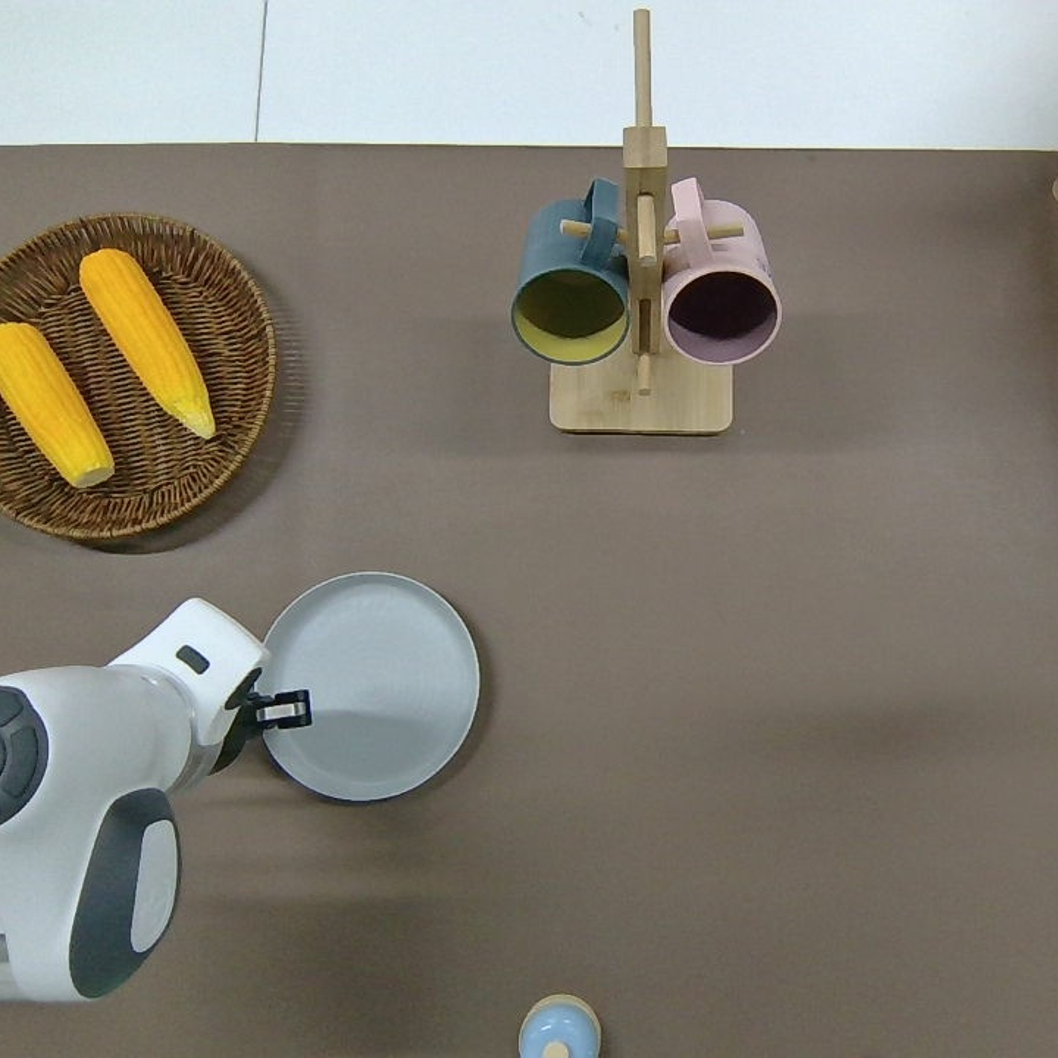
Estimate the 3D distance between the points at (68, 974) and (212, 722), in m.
0.16
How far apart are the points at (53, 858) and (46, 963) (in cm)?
5.3
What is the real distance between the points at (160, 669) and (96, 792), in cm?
11.8
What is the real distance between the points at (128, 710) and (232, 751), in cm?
14.9
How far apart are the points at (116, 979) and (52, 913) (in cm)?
5.6
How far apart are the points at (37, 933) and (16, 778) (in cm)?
8.5
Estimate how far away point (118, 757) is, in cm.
54.3
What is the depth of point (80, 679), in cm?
54.5
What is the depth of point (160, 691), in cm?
61.0
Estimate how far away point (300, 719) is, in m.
0.76
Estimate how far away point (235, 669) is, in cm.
64.4
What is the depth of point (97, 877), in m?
0.52
